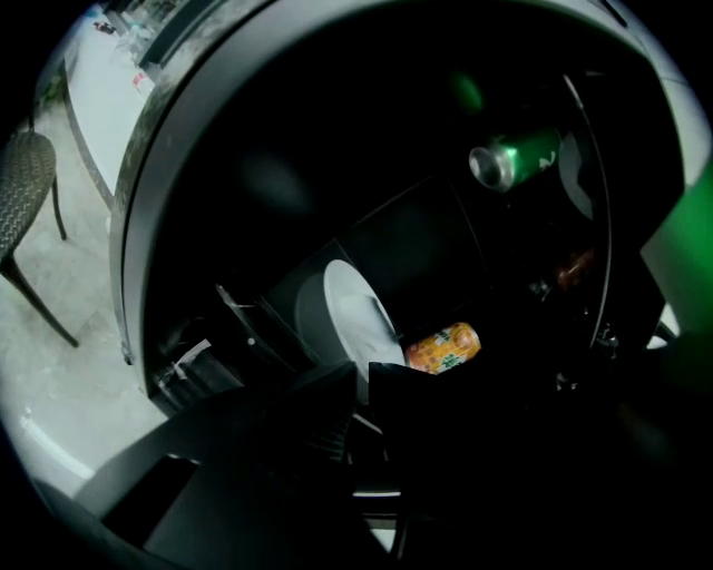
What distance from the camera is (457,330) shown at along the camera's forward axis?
221 millimetres

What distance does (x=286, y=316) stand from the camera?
1.117ft

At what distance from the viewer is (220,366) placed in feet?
1.061

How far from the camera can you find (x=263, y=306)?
0.336 metres

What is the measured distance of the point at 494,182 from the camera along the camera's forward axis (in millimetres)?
125

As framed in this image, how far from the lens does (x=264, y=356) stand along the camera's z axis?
430 mm

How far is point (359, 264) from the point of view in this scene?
10.41 inches
